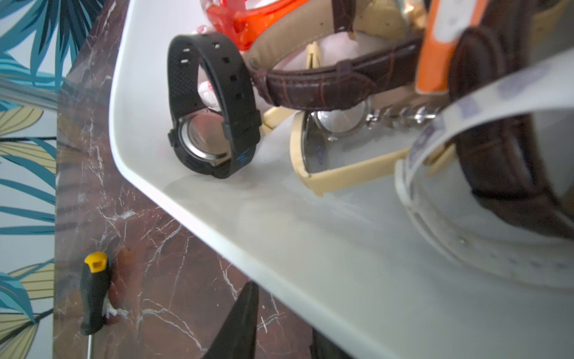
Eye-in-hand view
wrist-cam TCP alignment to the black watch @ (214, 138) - 4.7 cm left, 4.8 cm up
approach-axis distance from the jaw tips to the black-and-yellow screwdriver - 9.9 cm
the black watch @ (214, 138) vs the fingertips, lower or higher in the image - higher
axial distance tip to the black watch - 7.0 cm
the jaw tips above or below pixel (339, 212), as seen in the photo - below
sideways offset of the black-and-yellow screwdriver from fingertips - 21.8 cm left
